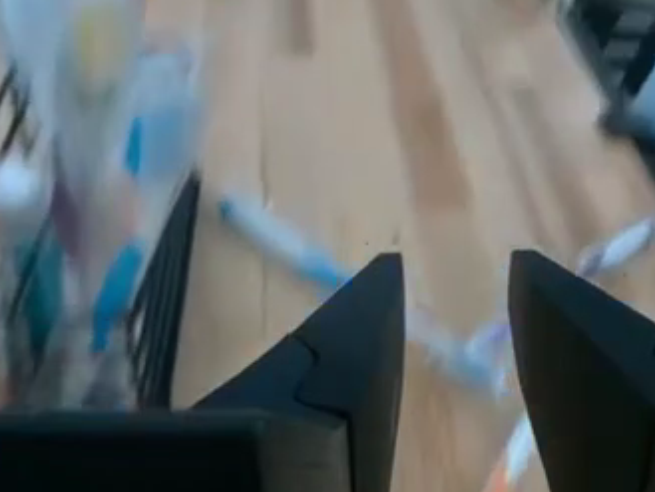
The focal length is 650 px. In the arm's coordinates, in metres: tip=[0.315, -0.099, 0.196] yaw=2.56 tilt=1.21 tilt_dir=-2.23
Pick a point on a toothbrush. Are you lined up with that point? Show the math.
Toothbrush: at (255, 224)
Spot straight below the gripper: below the image
Error right in the image ≈ -0.060 m
Error up in the image ≈ 0.180 m
Image right, in the arm's axes = (cos(yaw), sin(yaw)) = (cos(2.56), sin(2.56)) = (-0.836, 0.549)
Image up, in the arm's axes = (-sin(yaw), cos(yaw)) = (-0.549, -0.836)
Move = error right · image right + error up · image up = -0.060 · (-0.836, 0.549) + 0.180 · (-0.549, -0.836) = (-0.049, -0.183) m
Target = tip + move = (0.315, -0.099) + (-0.049, -0.183) = (0.266, -0.282) m
Distance to move = √((-0.049)² + (-0.183)²) = 0.189 m
Lined up (within 0.02 m)? 0.189 ≥ 0.02, so no
